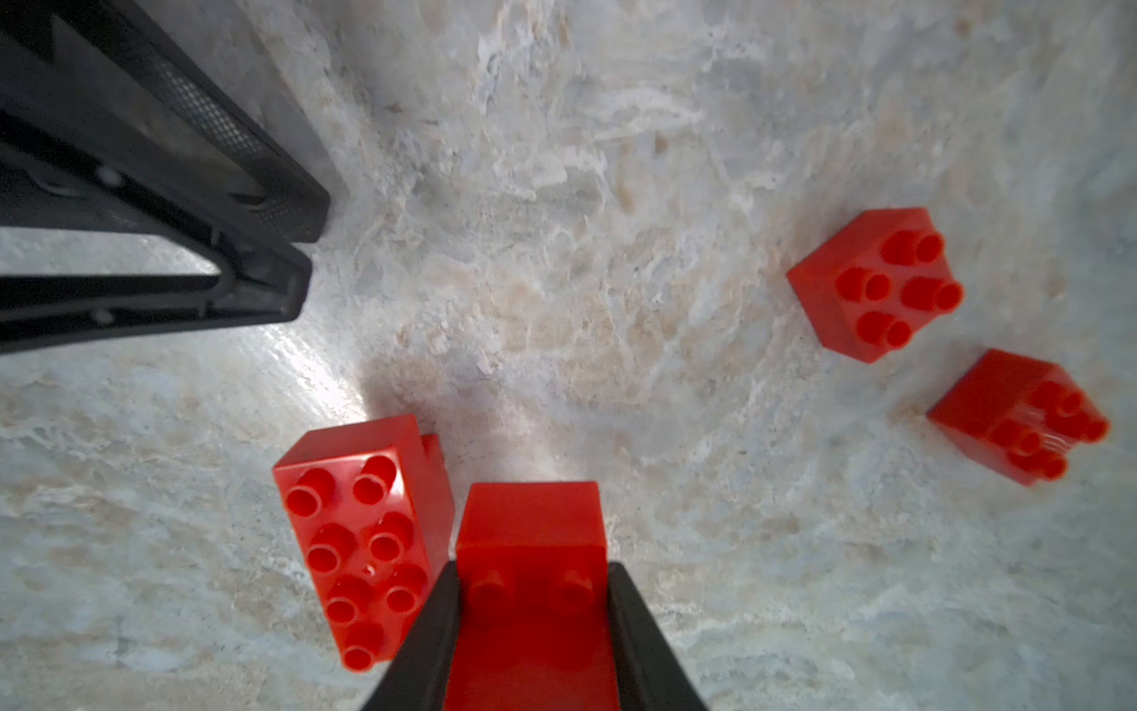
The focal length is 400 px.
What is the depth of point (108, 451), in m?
0.132
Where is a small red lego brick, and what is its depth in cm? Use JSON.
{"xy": [535, 638], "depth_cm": 7.9}
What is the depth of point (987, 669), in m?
0.200
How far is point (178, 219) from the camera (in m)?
0.072
